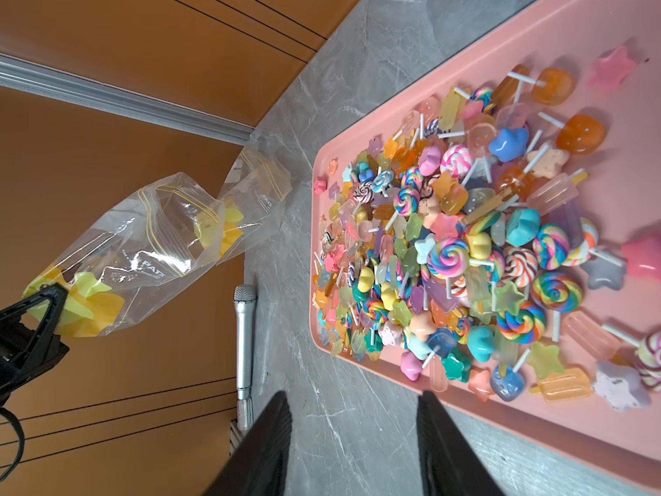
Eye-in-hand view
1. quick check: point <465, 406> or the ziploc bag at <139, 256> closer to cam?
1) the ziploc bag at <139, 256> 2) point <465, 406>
2
